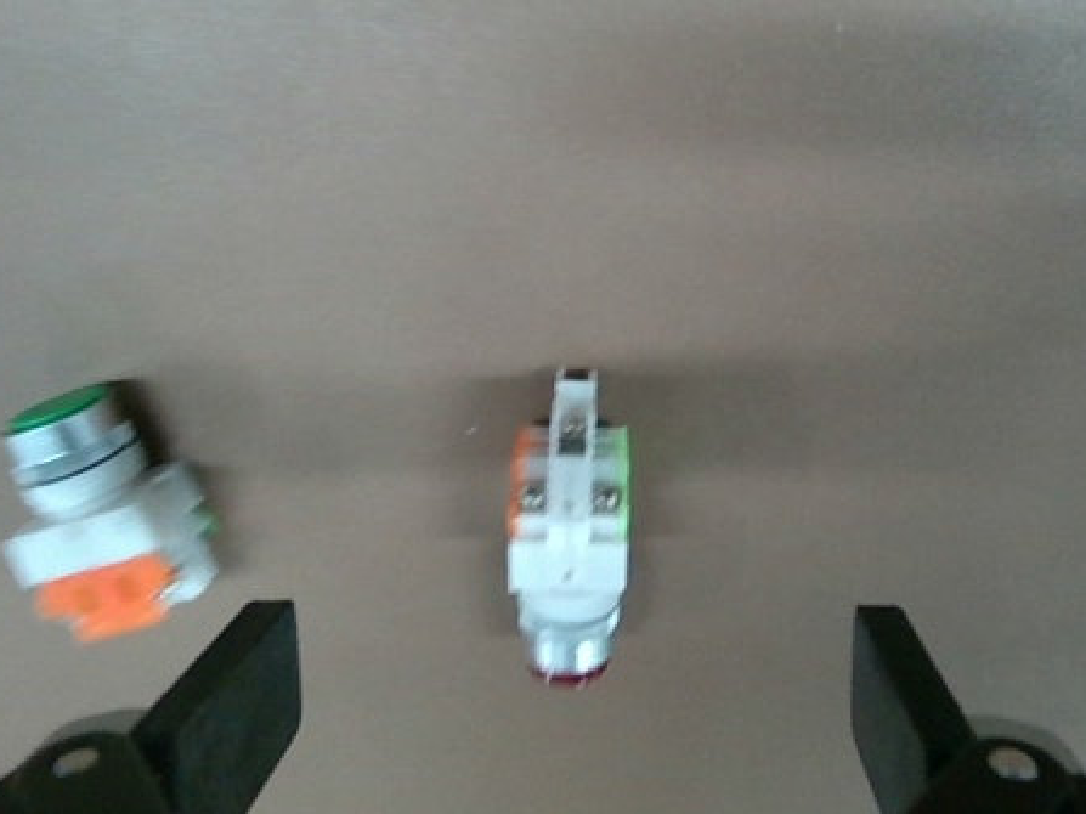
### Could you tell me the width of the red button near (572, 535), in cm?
3.1

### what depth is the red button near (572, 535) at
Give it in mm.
238

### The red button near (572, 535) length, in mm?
84

